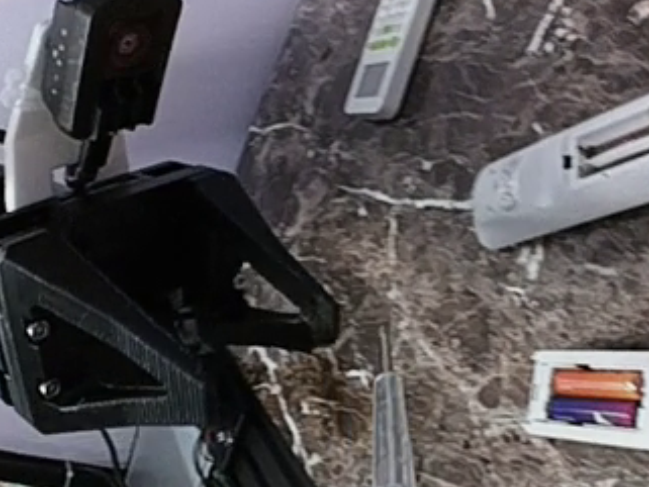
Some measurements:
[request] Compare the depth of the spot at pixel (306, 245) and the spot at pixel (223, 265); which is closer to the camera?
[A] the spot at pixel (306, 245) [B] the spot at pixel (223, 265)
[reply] B
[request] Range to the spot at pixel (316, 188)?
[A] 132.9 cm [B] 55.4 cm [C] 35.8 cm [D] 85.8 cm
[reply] B
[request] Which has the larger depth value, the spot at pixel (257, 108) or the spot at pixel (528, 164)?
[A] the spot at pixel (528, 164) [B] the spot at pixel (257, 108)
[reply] B
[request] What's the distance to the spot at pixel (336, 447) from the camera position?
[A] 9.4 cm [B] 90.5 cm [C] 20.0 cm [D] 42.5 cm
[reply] D
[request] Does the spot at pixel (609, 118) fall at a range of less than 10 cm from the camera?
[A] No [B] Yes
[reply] A
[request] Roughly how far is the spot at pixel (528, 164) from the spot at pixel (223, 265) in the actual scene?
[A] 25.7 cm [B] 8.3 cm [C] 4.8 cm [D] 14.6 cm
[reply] D
